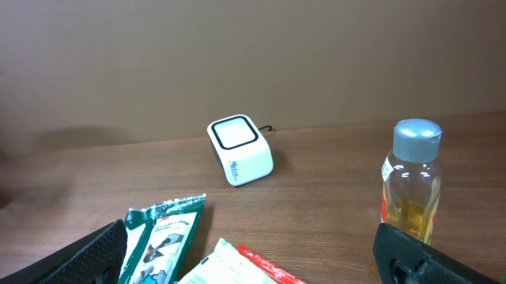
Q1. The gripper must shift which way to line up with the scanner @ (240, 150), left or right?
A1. left

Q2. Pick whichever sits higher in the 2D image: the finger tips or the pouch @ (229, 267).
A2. the finger tips

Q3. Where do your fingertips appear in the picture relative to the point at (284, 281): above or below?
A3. above

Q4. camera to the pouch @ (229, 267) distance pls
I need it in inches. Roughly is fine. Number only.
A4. 11

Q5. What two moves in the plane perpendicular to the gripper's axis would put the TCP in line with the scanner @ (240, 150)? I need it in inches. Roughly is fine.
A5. left: 1, down: 5

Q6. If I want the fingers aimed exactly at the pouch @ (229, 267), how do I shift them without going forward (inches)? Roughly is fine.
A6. left: 1, down: 7

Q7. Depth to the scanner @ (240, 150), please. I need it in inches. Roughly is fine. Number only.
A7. 17

